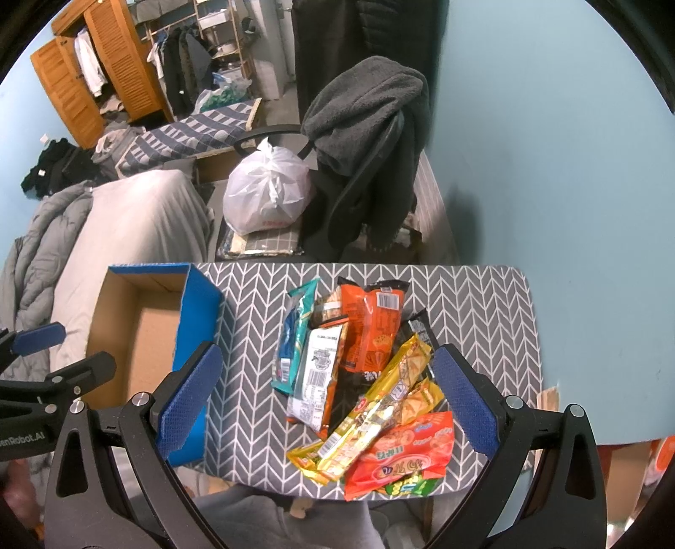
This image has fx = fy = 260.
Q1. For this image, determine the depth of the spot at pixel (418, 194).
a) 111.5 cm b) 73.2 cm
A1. a

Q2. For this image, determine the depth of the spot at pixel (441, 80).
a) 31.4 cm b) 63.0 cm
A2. b

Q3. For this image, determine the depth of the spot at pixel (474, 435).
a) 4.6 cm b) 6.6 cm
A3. b

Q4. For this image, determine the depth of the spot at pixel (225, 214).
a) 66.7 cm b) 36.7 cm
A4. a

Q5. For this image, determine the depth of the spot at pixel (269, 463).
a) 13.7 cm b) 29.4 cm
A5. b

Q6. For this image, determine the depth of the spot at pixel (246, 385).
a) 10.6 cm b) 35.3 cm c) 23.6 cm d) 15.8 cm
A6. b

